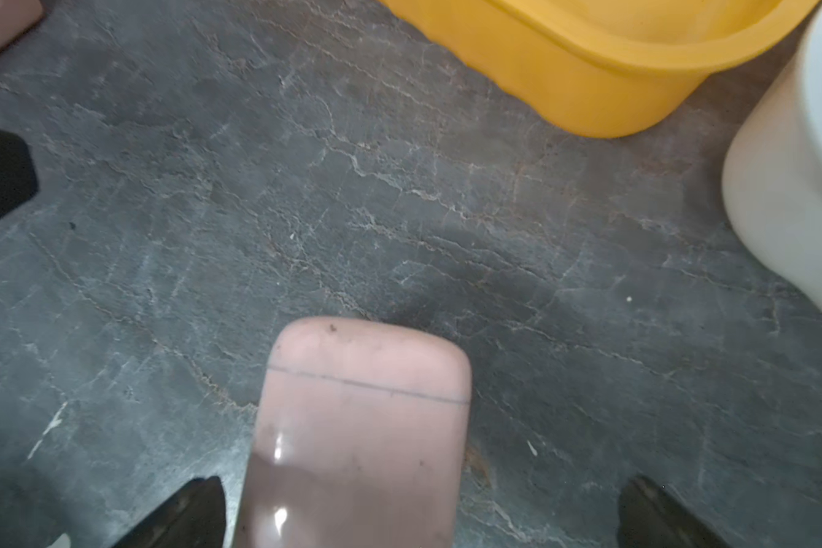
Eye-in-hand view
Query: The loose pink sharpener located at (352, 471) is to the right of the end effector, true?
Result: No
